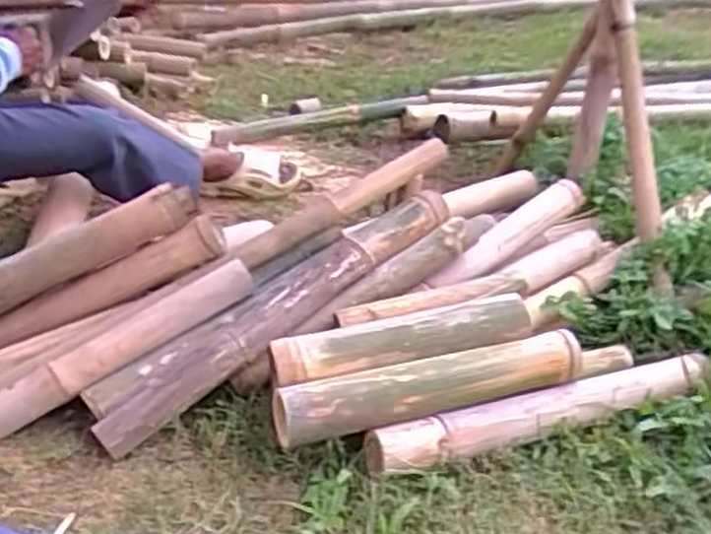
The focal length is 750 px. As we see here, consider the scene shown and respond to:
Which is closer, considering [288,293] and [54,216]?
[288,293]

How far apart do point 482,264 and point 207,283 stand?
0.430 meters

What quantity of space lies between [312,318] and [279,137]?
3.555ft

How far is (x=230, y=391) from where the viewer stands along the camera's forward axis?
1.036m

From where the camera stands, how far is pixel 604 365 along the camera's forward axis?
1141 millimetres

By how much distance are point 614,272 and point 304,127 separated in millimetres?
1045

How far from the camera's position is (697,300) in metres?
1.172

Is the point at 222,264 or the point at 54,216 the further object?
the point at 54,216

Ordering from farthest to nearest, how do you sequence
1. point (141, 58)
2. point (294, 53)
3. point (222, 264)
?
point (294, 53) > point (141, 58) > point (222, 264)

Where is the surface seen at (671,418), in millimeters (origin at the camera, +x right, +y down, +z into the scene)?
(427, 205, 1010)

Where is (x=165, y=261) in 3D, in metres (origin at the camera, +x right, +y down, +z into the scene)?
(-0.290, -0.008, 1.142)

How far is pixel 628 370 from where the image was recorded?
1097 mm

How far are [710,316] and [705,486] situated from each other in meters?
0.324

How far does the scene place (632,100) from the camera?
138.4 centimetres

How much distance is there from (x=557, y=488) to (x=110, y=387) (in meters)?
0.607

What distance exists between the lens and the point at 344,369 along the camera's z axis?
96.4 cm

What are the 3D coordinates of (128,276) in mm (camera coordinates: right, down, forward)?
(-348, 14, 1145)

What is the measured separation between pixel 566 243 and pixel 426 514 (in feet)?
1.886

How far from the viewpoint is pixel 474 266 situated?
3.881ft

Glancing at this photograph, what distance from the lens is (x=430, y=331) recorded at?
40.13 inches

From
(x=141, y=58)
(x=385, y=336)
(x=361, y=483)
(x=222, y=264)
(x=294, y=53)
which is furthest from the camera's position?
(x=294, y=53)

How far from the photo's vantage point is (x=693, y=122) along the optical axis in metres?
1.921
